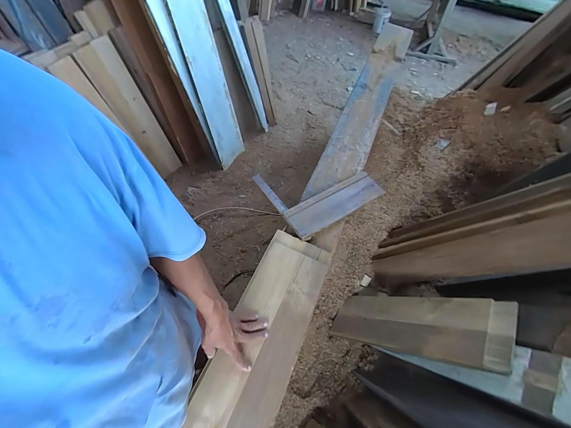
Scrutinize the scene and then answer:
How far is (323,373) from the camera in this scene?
1097 millimetres

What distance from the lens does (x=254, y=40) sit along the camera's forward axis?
5.533 feet

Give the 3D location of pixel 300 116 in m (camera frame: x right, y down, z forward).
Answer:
(0.117, -0.794, 2.162)

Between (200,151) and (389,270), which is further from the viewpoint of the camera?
(200,151)

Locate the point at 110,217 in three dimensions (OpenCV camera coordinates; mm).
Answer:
(-164, 3, 244)

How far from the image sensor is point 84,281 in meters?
0.220

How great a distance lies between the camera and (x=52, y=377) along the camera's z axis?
0.212 m

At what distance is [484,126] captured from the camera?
131.3cm

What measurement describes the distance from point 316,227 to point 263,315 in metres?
0.320

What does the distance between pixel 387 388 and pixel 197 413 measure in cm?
60.3

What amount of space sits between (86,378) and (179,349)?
0.751ft

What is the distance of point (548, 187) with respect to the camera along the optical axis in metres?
0.759

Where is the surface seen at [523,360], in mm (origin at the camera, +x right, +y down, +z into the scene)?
(534, 331, 601)

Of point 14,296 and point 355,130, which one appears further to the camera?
point 355,130

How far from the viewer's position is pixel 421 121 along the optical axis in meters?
1.466

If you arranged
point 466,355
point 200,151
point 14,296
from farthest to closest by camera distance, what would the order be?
point 200,151
point 466,355
point 14,296

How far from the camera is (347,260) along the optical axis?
120.6 cm

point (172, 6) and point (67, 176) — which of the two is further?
point (172, 6)

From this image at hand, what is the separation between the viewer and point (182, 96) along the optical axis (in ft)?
4.719

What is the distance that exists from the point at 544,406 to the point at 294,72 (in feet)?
8.898

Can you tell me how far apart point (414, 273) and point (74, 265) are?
106.9cm

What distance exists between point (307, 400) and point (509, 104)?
1.728 meters

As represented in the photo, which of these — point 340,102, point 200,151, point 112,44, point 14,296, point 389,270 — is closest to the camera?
point 14,296
